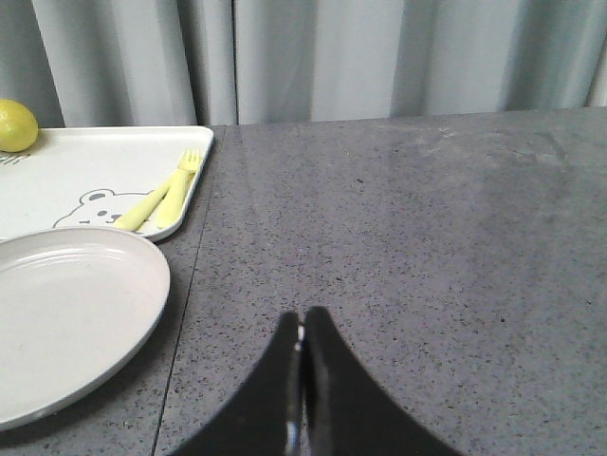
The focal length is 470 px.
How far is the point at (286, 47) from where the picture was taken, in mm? 658 mm
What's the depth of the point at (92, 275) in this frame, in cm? 39.7 cm
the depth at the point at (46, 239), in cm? 41.3 cm
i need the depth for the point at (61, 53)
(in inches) 24.7 in
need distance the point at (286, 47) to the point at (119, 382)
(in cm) 50.1 cm
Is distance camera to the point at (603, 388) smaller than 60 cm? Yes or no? yes
